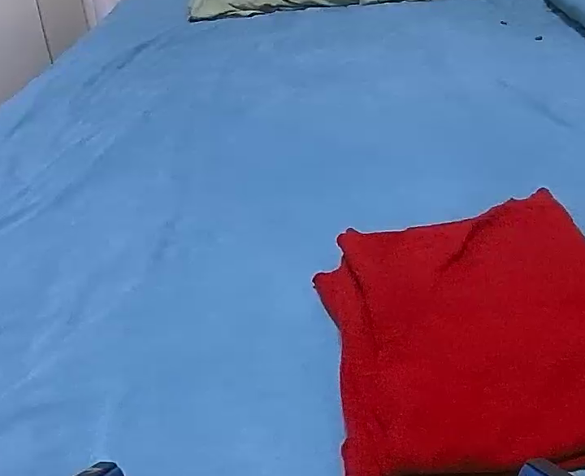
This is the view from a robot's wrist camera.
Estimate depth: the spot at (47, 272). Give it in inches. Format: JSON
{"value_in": 20.9}
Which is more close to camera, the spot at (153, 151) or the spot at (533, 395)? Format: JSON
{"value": "spot at (533, 395)"}
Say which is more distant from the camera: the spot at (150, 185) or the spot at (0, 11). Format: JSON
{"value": "spot at (0, 11)"}
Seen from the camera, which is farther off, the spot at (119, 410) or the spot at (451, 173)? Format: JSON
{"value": "spot at (451, 173)"}
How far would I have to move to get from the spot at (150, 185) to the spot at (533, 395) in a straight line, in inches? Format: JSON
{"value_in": 18.4}
